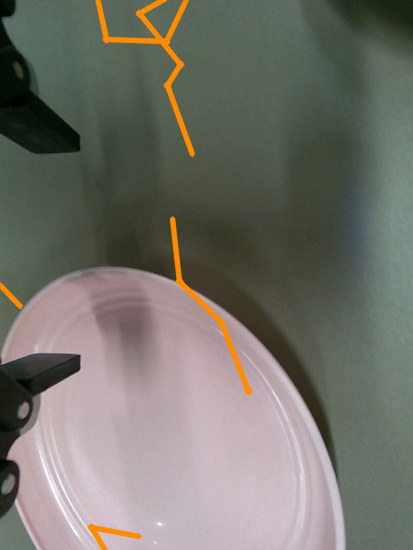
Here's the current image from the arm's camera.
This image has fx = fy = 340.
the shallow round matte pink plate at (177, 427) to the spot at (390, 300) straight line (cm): 11.5
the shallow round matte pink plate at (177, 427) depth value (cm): 17.0
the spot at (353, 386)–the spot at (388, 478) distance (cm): 3.8
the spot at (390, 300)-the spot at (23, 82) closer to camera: spot at (23, 82)
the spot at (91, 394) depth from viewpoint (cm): 19.2
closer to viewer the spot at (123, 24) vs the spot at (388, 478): spot at (388, 478)
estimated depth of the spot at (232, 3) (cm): 14.4
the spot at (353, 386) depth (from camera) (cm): 13.8
